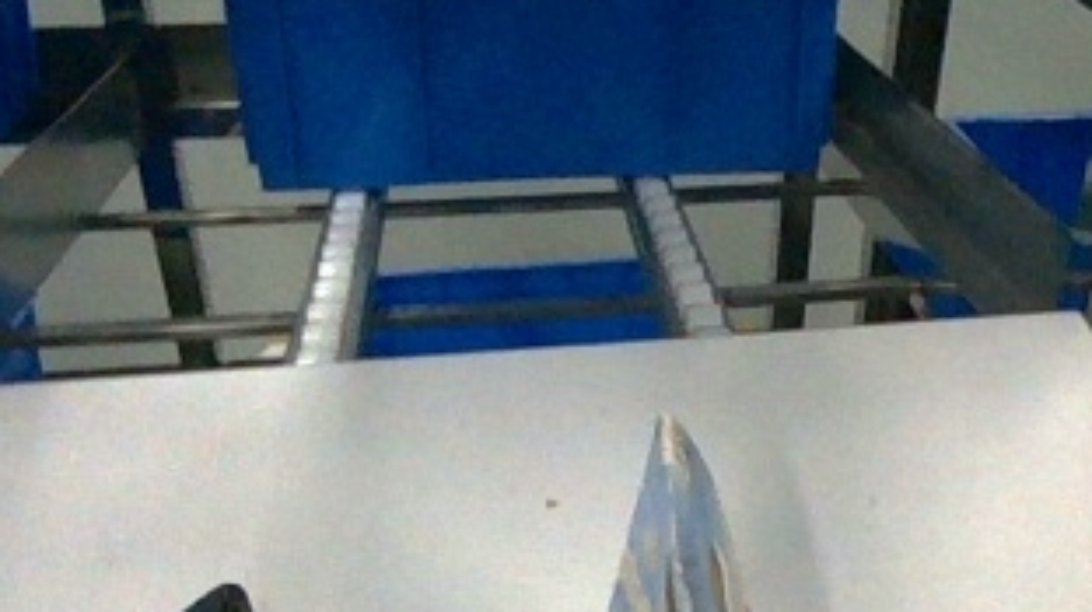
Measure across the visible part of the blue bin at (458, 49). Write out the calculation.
True size ≈ 43.4 cm
Endpoints: (237, 52), (832, 44)
Apparent size = √((832 − 237)² + (52 − 44)²) = 595 px
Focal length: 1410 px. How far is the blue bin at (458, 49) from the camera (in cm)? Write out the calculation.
Depth = focal length × true size / apparent size = 1410 × 43.4 / 595 = 102.8 cm
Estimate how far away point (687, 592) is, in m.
0.341
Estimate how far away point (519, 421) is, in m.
0.628
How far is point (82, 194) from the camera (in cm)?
109.0
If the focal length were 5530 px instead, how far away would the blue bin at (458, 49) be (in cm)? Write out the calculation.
Depth = focal length × true size / apparent size = 5530 × 43.4 / 595 = 403.4 cm
